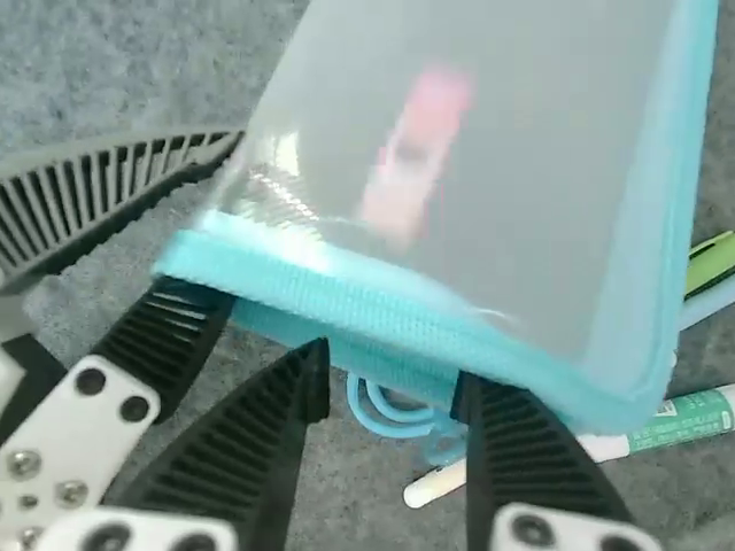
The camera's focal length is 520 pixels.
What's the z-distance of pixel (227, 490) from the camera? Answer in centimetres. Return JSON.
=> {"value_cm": 8.3}
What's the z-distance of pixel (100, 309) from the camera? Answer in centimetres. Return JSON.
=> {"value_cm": 24.1}
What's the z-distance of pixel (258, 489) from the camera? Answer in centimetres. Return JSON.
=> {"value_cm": 8.5}
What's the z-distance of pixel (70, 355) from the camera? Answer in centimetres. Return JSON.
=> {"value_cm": 24.5}
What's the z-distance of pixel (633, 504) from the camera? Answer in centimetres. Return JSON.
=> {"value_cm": 25.8}
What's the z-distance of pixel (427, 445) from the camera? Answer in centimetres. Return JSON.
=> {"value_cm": 25.3}
